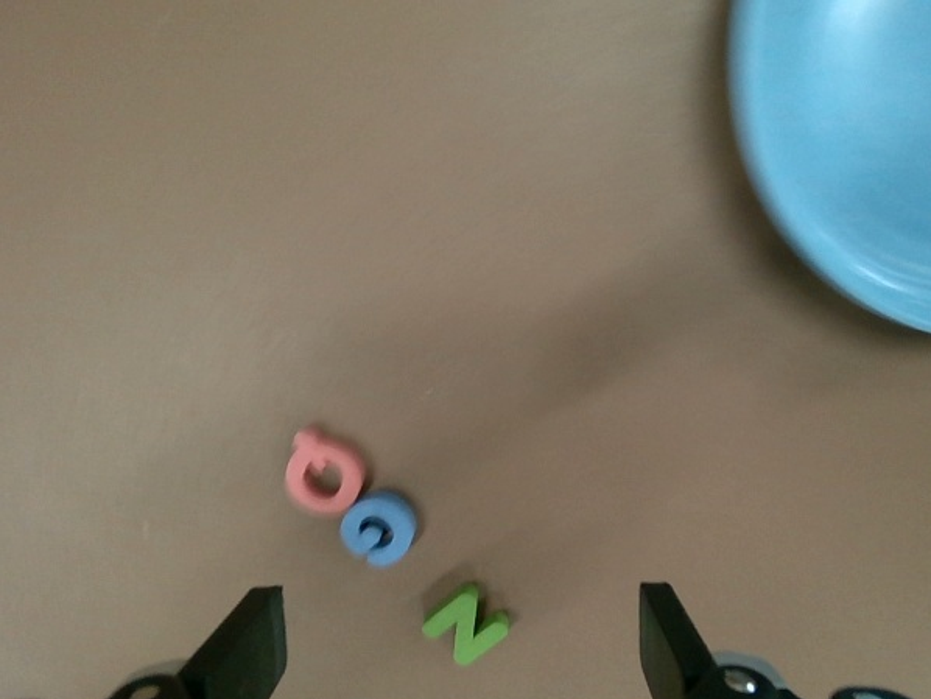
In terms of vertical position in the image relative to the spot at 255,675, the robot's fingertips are further up.
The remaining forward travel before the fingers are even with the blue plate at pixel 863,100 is 5.8 cm.
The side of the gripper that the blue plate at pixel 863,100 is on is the right.
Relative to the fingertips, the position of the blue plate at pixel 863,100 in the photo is higher.
